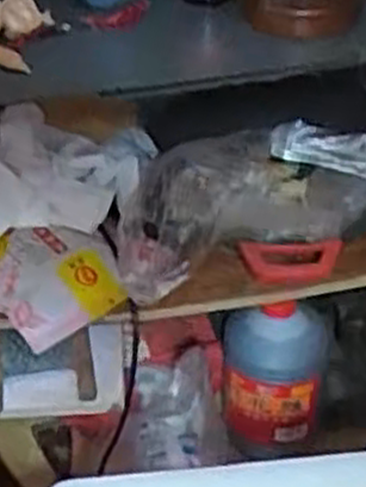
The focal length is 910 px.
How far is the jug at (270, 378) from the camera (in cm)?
121.8
